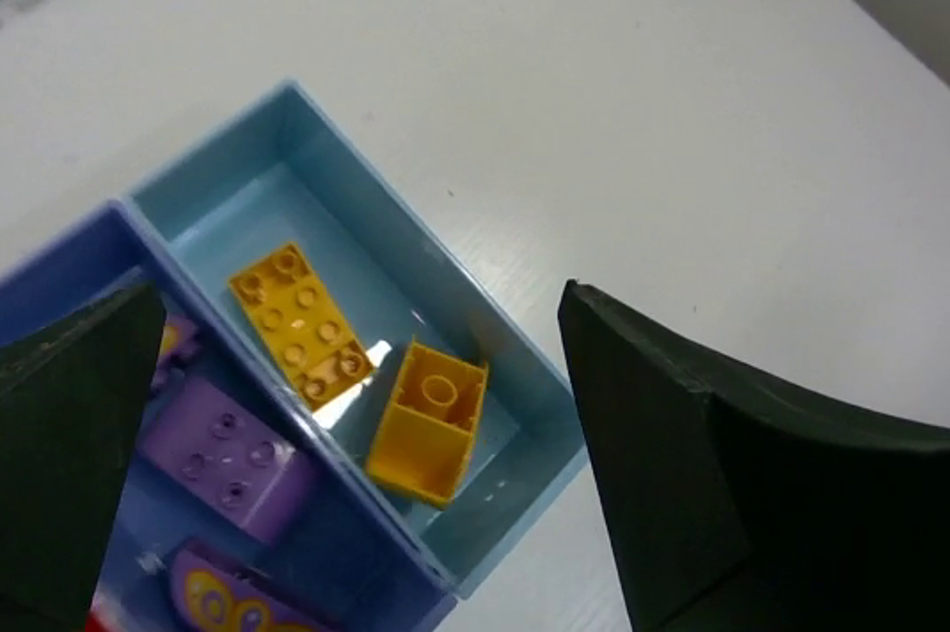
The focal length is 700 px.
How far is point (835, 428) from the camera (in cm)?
7.0
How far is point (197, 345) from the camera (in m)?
0.260
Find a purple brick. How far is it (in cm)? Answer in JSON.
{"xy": [203, 442], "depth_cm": 24.1}
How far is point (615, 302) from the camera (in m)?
0.129
